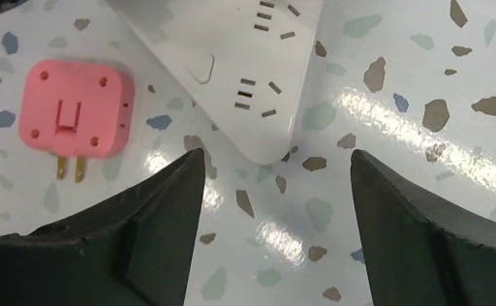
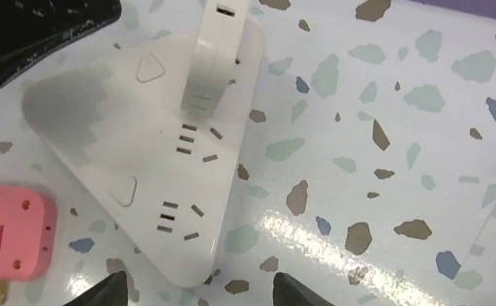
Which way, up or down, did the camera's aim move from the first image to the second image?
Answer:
up
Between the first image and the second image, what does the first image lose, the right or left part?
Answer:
right
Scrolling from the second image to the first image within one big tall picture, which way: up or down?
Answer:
down
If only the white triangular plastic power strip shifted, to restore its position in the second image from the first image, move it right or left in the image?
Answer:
left
